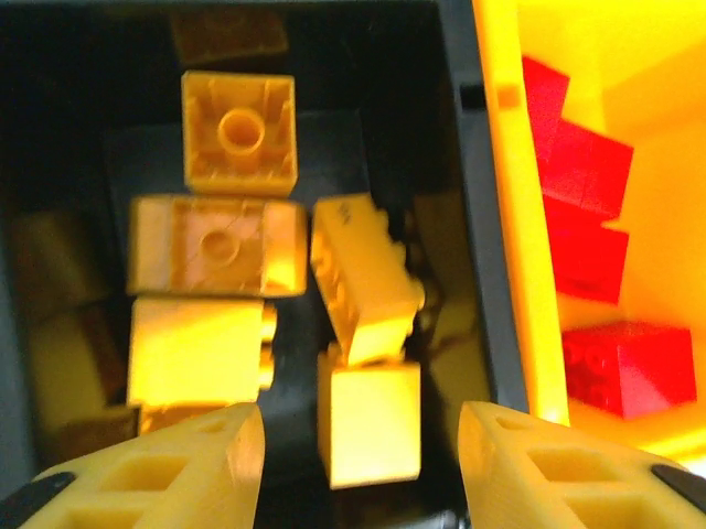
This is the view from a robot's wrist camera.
How wide is the yellow lego seen at [194, 245], for grasping purposes (inches)?
1.2
Please, the length of the yellow lego seen at [194, 245] (inches)?
2.3
Tell me how far into the scene the orange-yellow bin sits, measured from the camera. I need it in inches.
7.1
So how far away from us is the yellow brick seen at [368, 405] in this picture (inches)?
5.7
